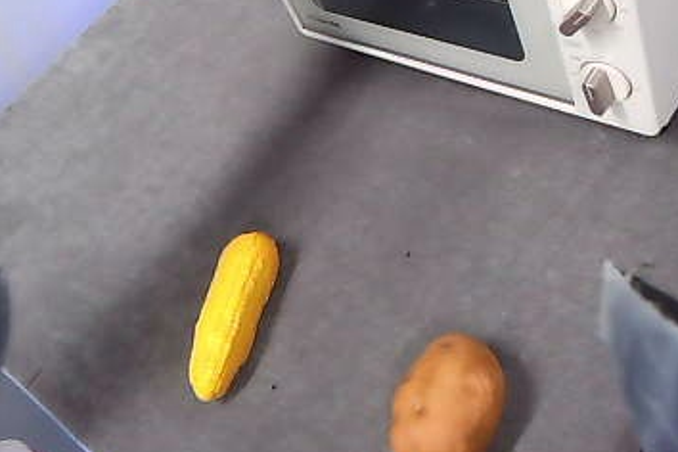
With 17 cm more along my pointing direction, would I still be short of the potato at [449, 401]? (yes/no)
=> yes
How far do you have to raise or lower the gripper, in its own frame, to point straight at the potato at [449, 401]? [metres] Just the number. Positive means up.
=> -0.266
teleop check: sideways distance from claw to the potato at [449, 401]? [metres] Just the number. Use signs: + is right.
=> 0.079
